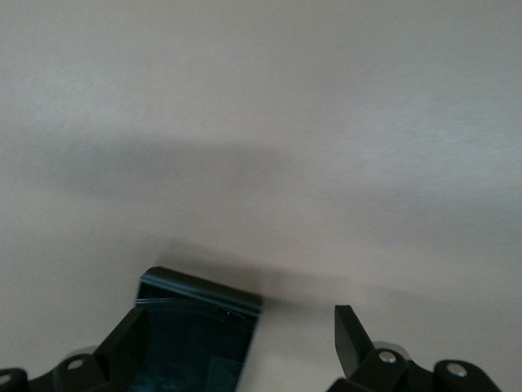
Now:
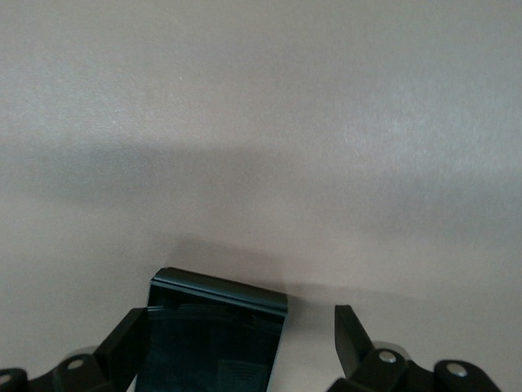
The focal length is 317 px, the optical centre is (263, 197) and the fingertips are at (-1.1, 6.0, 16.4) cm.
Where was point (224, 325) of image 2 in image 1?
[203, 321]
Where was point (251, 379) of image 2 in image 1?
[225, 372]
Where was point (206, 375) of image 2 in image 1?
[187, 365]
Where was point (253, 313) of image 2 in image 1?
[230, 311]
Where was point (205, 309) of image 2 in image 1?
[187, 303]
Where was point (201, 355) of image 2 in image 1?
[181, 347]
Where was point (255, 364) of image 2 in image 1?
[230, 360]
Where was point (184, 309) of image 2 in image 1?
[168, 303]
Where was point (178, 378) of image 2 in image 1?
[160, 367]
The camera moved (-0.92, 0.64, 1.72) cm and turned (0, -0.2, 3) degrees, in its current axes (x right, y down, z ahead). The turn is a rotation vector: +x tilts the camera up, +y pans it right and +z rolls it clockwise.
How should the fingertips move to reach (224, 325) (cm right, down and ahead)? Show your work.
In image 1: (203, 321)
Lens distortion: small
Without the rotation = (203, 321) rotated by (0, 0.2, -3) degrees = (211, 324)
Parallax in x = 211 - 224 = -13 px
Pixels from centre = 211 - 263 = -52 px
Depth = (focal length * move right - pixels from centre * move ahead) / parallax = (317 * (-0.92) - (-52) * 1.72) / (-13) = (-291.64 - (-89.44)) / (-13) = -202.2 / (-13) = 15.6 cm
Right of the camera = (x - centre x) * depth / focal length = (224 - 263) * 15.6 / 317 = -1.9 cm
Down from the camera = (y - centre y) * depth / focal length = (325 - 197) * 15.6 / 317 = 6.3 cm
Offset = (right, down, depth) - fingertips = (-1.9, 6.3, 15.6) - (-1.1, 6.0, 16.4) = (-0.8, 0.3, -0.8) cm
Would closing now pinch that exact spot? yes
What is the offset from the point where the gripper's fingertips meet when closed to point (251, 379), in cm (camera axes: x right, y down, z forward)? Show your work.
In image 1: (225, 372)
Lens distortion: small
Without the rotation = (225, 372) rotated by (0, 0.2, -3) degrees = (235, 374)
Parallax in x = 235 - 251 = -16 px
Pixels from centre = 235 - 263 = -28 px
Depth = (focal length * move right - pixels from centre * move ahead) / parallax = (317 * (-0.92) - (-28) * 1.72) / (-16) = (-291.64 - (-48.16)) / (-16) = -243.48 / (-16) = 15.2 cm
Right of the camera = (x - centre x) * depth / focal length = (251 - 263) * 15.2 / 317 = -0.6 cm
Down from the camera = (y - centre y) * depth / focal length = (379 - 197) * 15.2 / 317 = 8.7 cm
Offset = (right, down, depth) - fingertips = (-0.6, 8.7, 15.2) - (-1.1, 6.0, 16.4) = (0.5, 2.7, -1.2) cm
Would closing now pinch that exact spot? no
